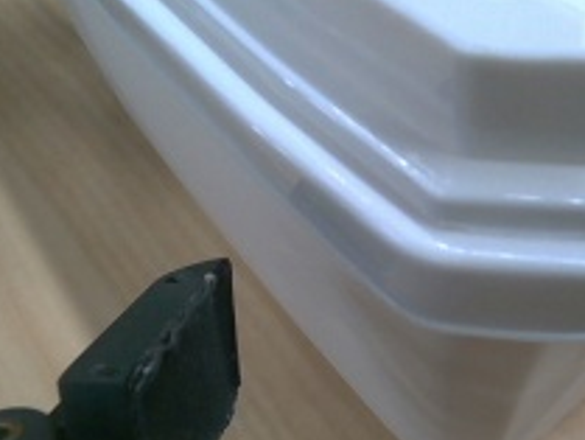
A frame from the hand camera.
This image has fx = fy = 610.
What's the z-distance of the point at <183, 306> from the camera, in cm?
8.4 centimeters
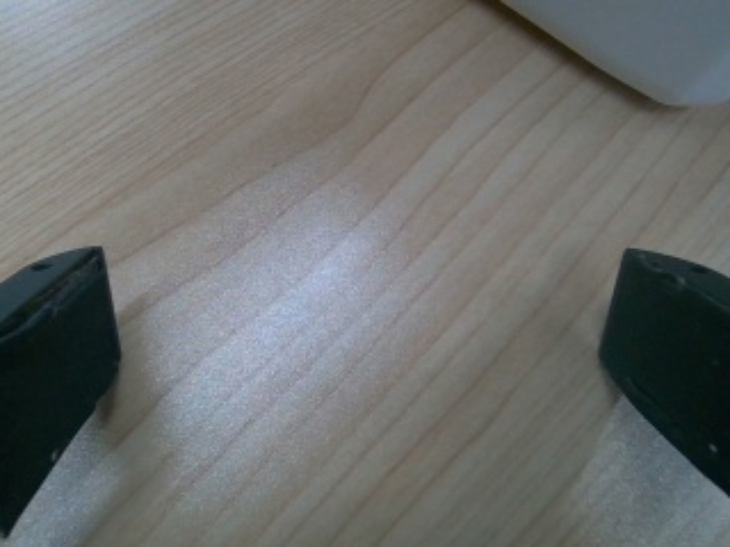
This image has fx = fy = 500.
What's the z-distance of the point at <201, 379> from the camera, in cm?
9.4 centimeters
